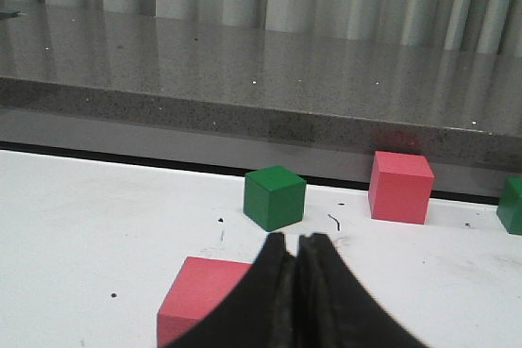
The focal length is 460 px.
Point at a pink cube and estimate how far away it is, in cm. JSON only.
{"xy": [193, 298], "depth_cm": 29.4}
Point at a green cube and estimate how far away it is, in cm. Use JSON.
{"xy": [275, 196], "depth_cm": 47.0}
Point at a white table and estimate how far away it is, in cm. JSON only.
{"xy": [76, 240], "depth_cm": 44.0}
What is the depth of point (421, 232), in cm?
51.3
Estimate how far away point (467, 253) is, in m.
0.484
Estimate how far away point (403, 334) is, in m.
0.074
